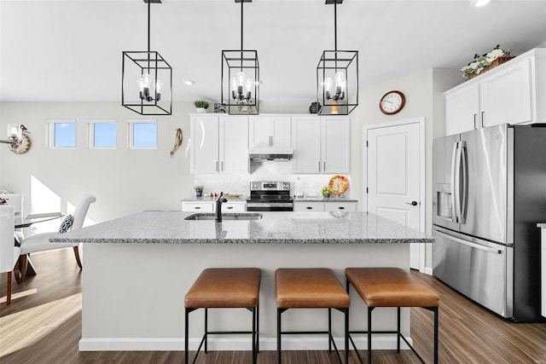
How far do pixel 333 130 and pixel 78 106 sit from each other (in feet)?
15.4

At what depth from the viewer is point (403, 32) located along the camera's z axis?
274 centimetres

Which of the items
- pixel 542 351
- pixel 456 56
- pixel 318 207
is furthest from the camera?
pixel 318 207

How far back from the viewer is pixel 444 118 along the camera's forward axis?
3.56 metres

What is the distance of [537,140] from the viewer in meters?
2.41

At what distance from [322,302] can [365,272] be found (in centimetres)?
46

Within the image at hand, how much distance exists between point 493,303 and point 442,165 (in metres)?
1.49

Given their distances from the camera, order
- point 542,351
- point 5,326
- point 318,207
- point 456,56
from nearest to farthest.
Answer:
point 542,351, point 5,326, point 456,56, point 318,207

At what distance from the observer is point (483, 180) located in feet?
8.61

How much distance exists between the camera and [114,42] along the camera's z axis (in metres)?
2.91

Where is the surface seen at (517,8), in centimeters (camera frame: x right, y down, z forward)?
(206, -146, 235)

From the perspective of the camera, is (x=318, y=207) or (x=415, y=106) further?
(x=318, y=207)

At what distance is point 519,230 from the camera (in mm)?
2402

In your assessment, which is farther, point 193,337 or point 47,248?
point 47,248

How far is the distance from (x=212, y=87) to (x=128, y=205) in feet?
8.82

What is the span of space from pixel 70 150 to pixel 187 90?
263 centimetres

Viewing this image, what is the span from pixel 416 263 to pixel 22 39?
527 centimetres

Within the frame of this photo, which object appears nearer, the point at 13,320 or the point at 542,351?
the point at 542,351

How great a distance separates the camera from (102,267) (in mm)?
2018

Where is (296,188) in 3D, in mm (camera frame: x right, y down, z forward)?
(427, 124, 5070)

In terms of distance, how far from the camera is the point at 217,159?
475cm

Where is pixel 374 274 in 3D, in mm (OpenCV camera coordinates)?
(656, 597, 1806)

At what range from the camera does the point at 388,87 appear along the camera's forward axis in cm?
397
